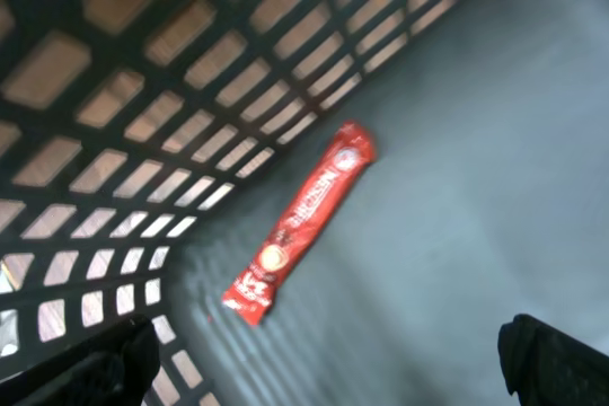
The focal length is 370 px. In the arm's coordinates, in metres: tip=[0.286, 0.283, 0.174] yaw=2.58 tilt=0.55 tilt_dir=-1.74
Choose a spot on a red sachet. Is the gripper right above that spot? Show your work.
Red sachet: at (350, 153)
Where the gripper would land: (386, 265)
Gap right in the picture ≈ -0.022 m
Gap up in the picture ≈ 0.074 m
Picture right, in the arm's axes = (cos(yaw), sin(yaw)) = (cos(2.58), sin(2.58)) = (-0.846, 0.533)
Picture up, in the arm's axes = (-sin(yaw), cos(yaw)) = (-0.533, -0.846)
Move = gap right × picture right + gap up × picture up = -0.022 × (-0.846, 0.533) + 0.074 × (-0.533, -0.846) = (-0.021, -0.074) m
Target = tip + move = (0.286, 0.283) + (-0.021, -0.074) = (0.265, 0.209) m
Length of the move = √((-0.021)² + (-0.074)²) = 0.077 m
Lined up (within 0.02 m)? 0.077 ≥ 0.02, so no
